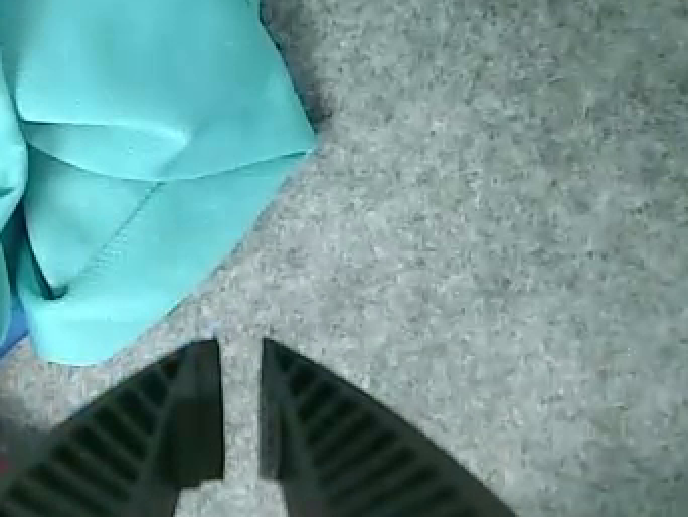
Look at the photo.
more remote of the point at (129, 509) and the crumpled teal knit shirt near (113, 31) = crumpled teal knit shirt near (113, 31)
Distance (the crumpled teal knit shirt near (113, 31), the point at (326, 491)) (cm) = 11
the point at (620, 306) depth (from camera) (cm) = 25
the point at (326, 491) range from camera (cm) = 10
